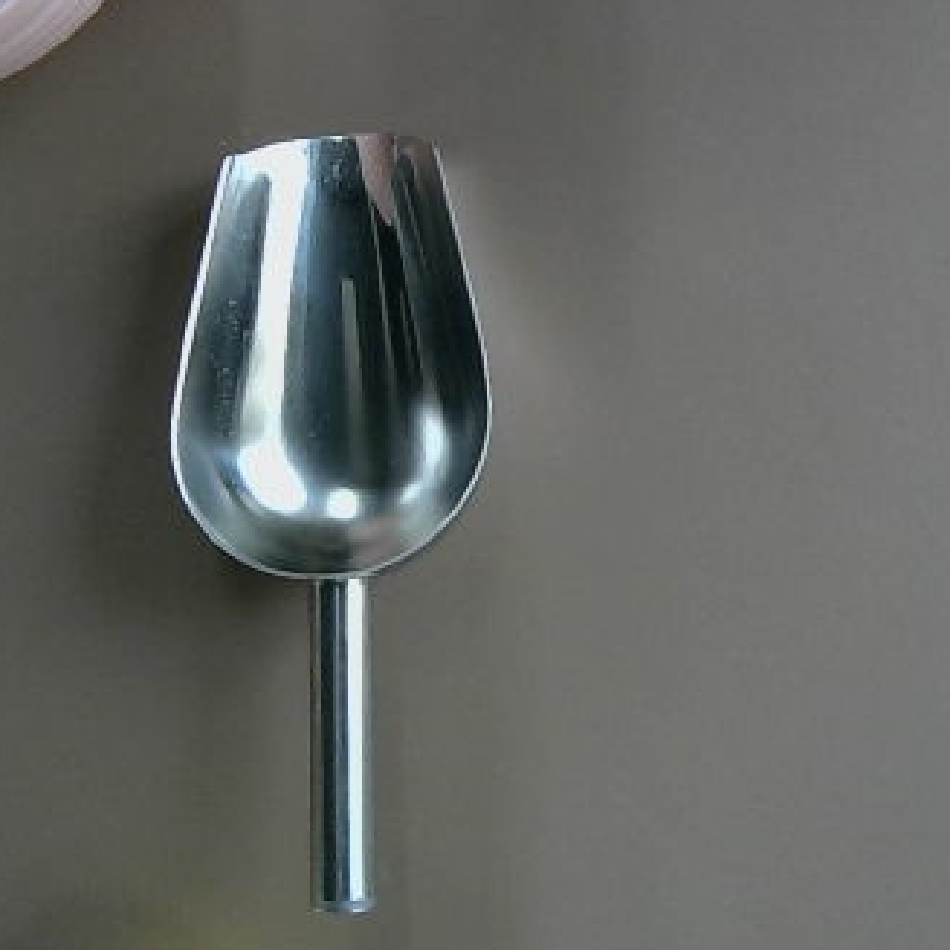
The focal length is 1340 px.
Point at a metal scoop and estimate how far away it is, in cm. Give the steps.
Location: (331, 395)
Opposite edges: (180, 490), (431, 535)
Apparent size = sqrt((431 - 180)**2 + (535 - 490)**2) = 255 px
Physical size ~ 7.6 cm
Depth = focal length * physical size / apparent size = 1340 * 7.6 / 255 = 39.9 cm
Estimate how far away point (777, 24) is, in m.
0.434
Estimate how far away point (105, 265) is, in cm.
44.8
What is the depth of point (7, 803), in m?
0.445
